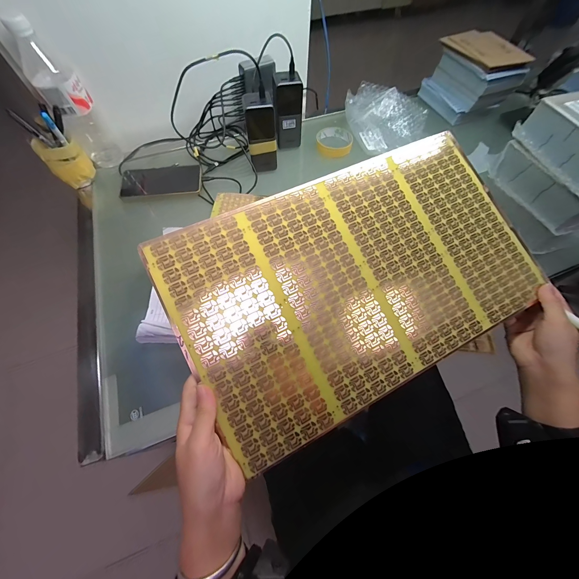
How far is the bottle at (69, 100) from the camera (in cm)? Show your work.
Edges: (2, 15), (120, 162)
Real span ≈ 34.9 cm
Apparent span = sqrt((120 - 2)^2 + (162 - 15)^2) = 189 px
Focal length ≈ 250 px
Distance = focal length * real span / apparent span = 250 * 34.9 / 189 = 46.2 cm
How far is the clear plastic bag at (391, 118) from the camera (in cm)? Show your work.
Edges: (345, 113), (427, 113)
Real span ≈ 19.6 cm
Apparent span = 427 - 345 = 82 px
Distance = focal length * real span / apparent span = 250 * 19.6 / 82 = 59.8 cm
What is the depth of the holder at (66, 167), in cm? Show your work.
Edges: (34, 138), (84, 188)
Real span ≈ 13.8 cm
Apparent span = sqrt((84 - 34)^2 + (188 - 138)^2) = 71 px
Distance = focal length * real span / apparent span = 250 * 13.8 / 71 = 48.6 cm
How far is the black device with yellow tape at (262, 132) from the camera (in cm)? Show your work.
Edges: (256, 92), (266, 171)
Real span ≈ 15.8 cm
Apparent span = sqrt((266 - 256)^2 + (171 - 92)^2) = 80 px
Distance = focal length * real span / apparent span = 250 * 15.8 / 80 = 49.4 cm
